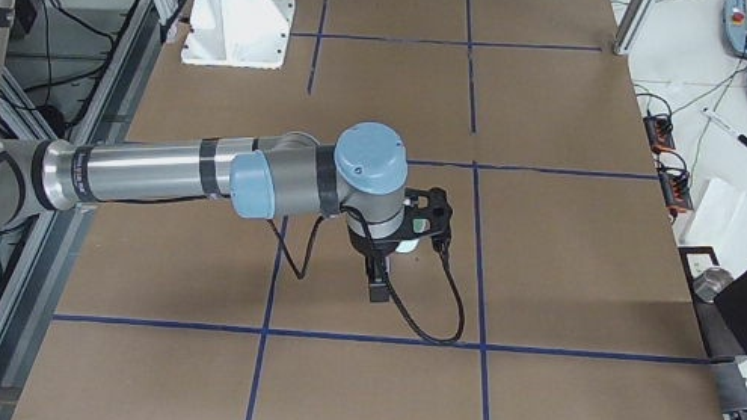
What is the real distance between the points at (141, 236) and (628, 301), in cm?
96.7
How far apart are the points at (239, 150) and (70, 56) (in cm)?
214.5
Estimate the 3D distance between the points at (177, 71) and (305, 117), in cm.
36.3
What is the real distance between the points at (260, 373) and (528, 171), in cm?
69.8
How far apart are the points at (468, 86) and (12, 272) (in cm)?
161.6
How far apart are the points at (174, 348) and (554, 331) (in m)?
0.69
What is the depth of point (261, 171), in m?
0.60
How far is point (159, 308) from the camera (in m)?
1.05
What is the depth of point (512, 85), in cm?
138.5
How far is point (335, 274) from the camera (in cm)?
108.6
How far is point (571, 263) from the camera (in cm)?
110.2
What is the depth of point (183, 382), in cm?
97.2
